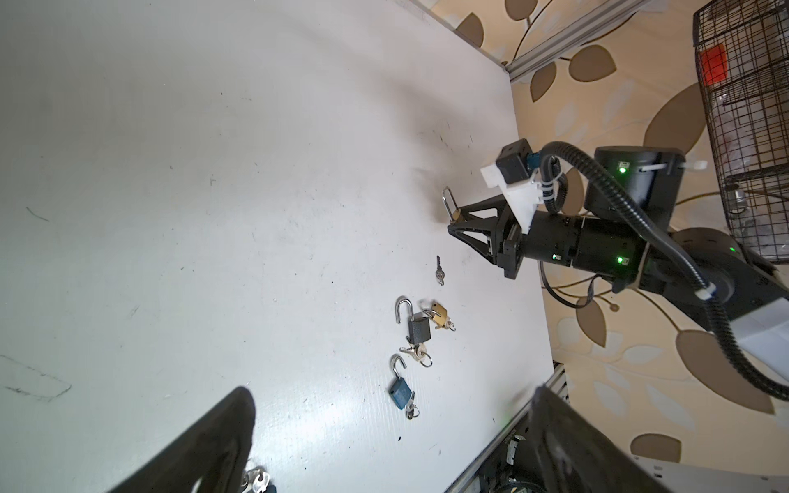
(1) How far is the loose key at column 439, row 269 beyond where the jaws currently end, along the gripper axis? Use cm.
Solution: Close to 30.0 centimetres.
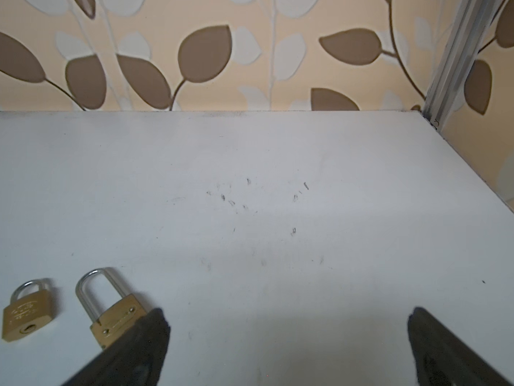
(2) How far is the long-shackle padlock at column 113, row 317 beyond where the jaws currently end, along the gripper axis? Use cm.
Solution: Close to 5.4 centimetres.
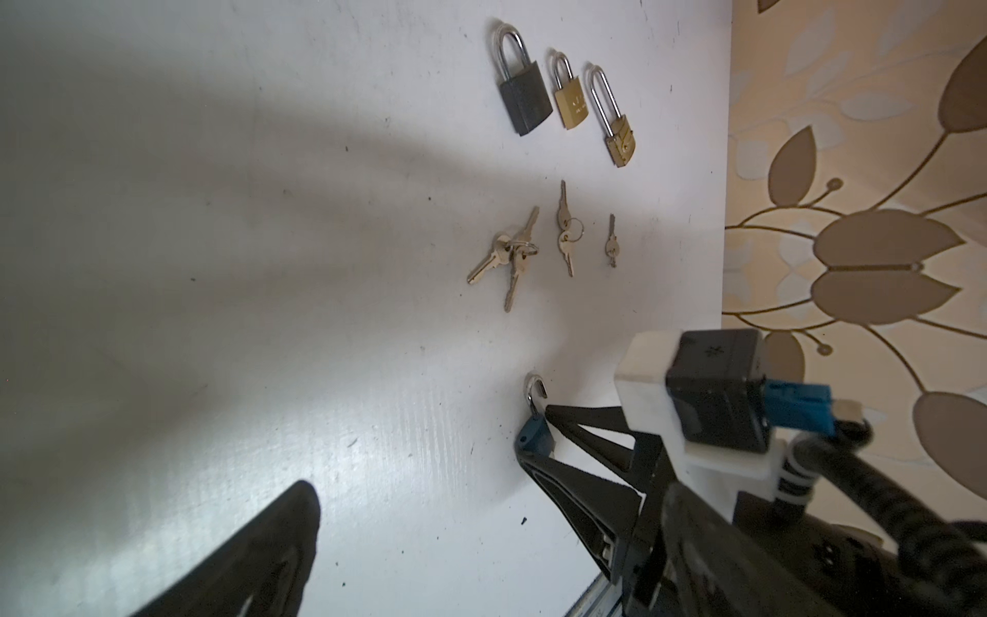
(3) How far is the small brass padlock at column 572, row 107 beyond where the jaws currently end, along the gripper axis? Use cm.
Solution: Close to 20.4 centimetres.
